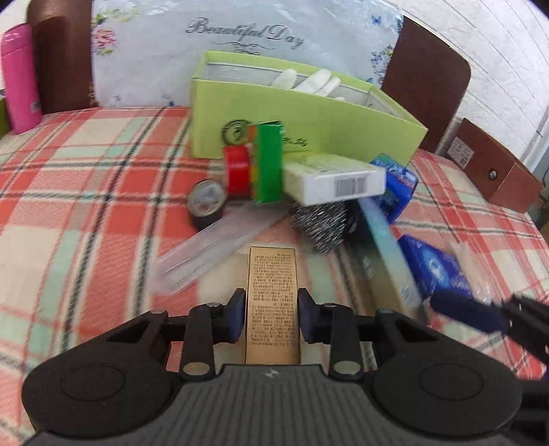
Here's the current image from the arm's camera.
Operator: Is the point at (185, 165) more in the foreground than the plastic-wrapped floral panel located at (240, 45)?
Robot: yes
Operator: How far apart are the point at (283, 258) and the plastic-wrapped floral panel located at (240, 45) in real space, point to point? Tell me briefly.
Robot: About 32.9 cm, straight-line.
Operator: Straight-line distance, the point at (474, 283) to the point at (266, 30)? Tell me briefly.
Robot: roughly 43.4 cm
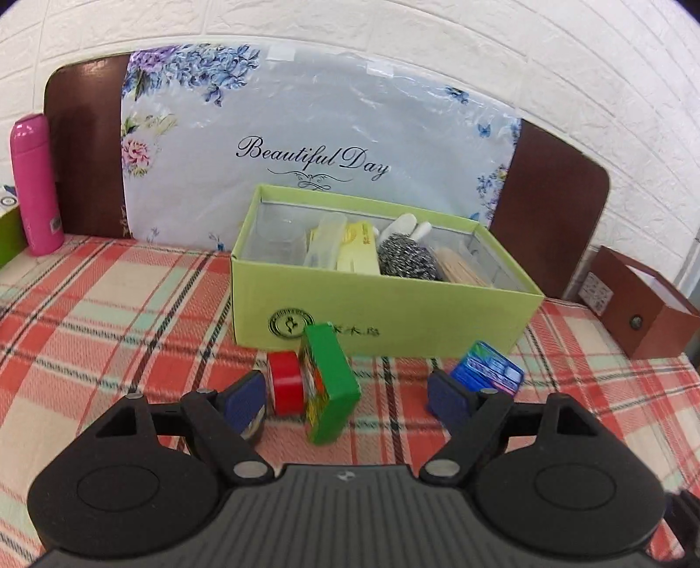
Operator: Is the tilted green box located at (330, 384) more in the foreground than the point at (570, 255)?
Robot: yes
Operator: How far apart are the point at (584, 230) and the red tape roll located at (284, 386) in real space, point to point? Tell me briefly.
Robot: About 49.7 cm, straight-line.
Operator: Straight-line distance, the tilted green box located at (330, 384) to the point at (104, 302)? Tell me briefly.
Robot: roughly 25.5 cm
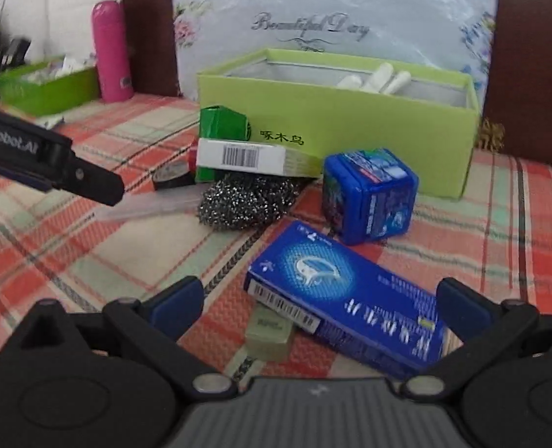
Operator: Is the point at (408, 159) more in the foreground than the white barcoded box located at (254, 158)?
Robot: no
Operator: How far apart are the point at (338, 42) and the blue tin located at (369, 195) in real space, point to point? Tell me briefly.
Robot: About 28.7 cm, straight-line.
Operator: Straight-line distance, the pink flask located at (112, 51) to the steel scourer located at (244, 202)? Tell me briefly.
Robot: roughly 50.1 cm
